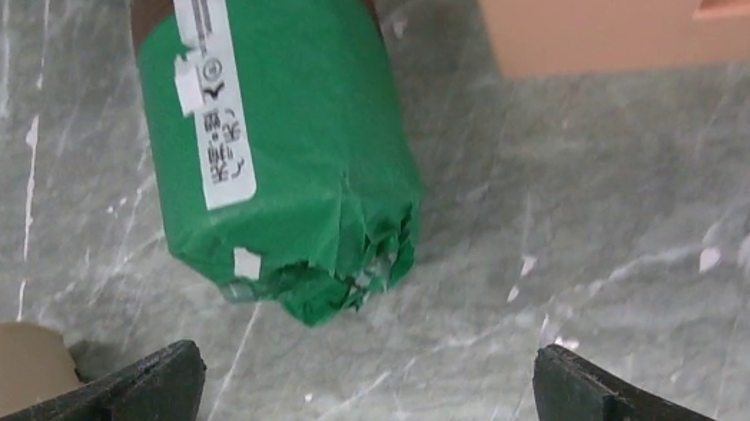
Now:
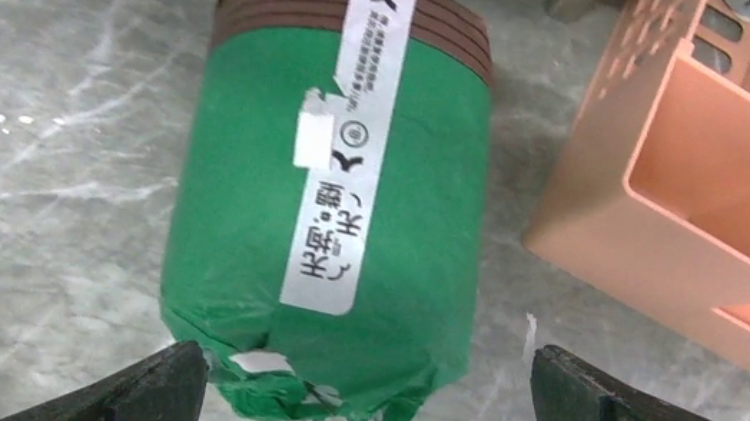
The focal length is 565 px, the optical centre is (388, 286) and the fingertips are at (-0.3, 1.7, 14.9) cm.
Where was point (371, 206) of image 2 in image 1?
[242, 111]
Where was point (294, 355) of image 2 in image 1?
[246, 243]
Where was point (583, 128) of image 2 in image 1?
out of view
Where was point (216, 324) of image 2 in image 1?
[189, 248]
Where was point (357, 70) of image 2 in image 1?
[197, 25]
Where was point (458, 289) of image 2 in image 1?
[347, 135]
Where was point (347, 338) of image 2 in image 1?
[267, 209]
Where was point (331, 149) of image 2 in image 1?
[201, 90]
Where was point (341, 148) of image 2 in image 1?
[207, 85]
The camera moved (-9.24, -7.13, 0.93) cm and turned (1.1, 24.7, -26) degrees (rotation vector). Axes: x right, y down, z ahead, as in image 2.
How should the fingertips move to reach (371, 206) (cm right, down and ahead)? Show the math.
In image 1: (242, 111)
Lens distortion: small
Without the rotation = (242, 111) rotated by (-1.1, -24.7, 26) degrees = (61, -27)
Disparity in x = 61 - 371 = -310 px
Pixels from centre = 61 - 388 = -327 px
Depth = (focal length * move right - pixels from centre * move ahead) / disparity = (565 * (-9.24) - (-327) * 0.93) / (-310) = (-5220.6 - (-304.11)) / (-310) = -4916.49 / (-310) = 15.9 cm
Right of the camera = (x - centre x) * depth / focal length = (371 - 388) * 15.9 / 565 = -0.5 cm
Down from the camera = (y - centre y) * depth / focal length = (206 - 286) * 15.9 / 565 = -2.3 cm
Offset = (right, down, depth) - fingertips = (-0.5, -2.3, 15.9) - (-0.3, 1.7, 14.9) = (-0.2, -4.0, 1.0) cm
Between the fingers? no
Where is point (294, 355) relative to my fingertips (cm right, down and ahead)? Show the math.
In image 1: (246, 243)
Lens distortion: small
Without the rotation = (246, 243) rotated by (-1.1, -24.7, 26) degrees = (-12, 111)
Disparity in x = -12 - 294 = -306 px
Pixels from centre = -12 - 388 = -400 px
Depth = (focal length * move right - pixels from centre * move ahead) / disparity = (565 * (-9.24) - (-400) * 0.93) / (-306) = (-5220.6 - (-372)) / (-306) = -4848.6 / (-306) = 15.8 cm
Right of the camera = (x - centre x) * depth / focal length = (294 - 388) * 15.8 / 565 = -2.6 cm
Down from the camera = (y - centre y) * depth / focal length = (355 - 286) * 15.8 / 565 = 1.9 cm
Offset = (right, down, depth) - fingertips = (-2.6, 1.9, 15.8) - (-0.3, 1.7, 14.9) = (-2.3, 0.2, 0.9) cm
Between the fingers? maybe
